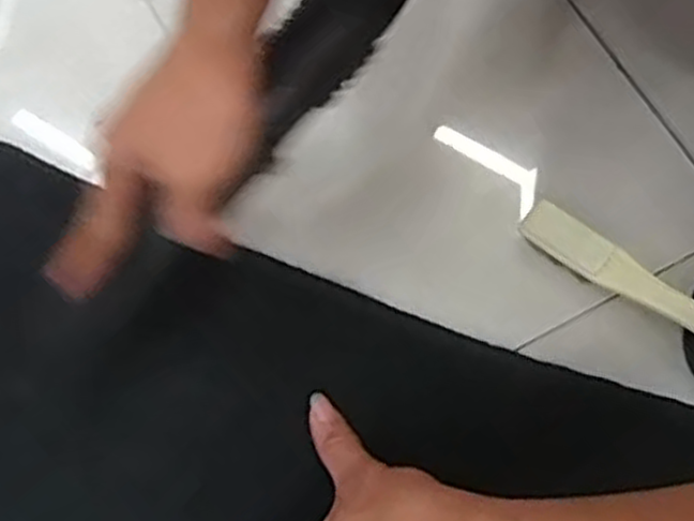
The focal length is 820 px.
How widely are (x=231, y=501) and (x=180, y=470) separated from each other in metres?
0.034

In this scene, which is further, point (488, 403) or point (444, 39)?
point (444, 39)

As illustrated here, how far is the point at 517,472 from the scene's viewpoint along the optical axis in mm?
462

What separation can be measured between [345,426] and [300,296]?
0.278 ft

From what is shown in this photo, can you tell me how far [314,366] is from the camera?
1.593 ft

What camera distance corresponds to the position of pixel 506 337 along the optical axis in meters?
0.497

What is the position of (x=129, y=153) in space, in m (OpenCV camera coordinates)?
(-0.110, -0.054, 0.416)

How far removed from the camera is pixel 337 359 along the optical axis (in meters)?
0.489

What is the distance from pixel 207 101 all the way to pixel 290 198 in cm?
14.1

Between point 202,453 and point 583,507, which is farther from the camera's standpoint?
point 202,453

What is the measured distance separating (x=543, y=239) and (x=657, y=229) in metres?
0.091

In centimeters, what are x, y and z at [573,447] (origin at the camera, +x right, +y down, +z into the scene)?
(13.0, 10.7, 46.7)

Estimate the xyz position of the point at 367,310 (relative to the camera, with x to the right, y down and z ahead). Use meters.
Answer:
(0.013, 0.031, 0.502)

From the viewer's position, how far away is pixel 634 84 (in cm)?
55.6

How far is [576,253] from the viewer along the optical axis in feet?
1.587

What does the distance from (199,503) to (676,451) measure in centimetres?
26.9

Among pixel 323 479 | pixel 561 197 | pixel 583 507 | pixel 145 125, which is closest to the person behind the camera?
pixel 583 507

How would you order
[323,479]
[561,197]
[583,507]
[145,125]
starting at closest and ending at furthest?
[583,507], [145,125], [323,479], [561,197]

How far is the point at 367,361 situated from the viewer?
1.611ft

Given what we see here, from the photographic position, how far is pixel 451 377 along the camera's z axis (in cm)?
49.0

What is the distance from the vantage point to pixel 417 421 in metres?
0.478

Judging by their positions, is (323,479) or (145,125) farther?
(323,479)

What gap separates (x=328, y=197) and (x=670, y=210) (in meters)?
0.224
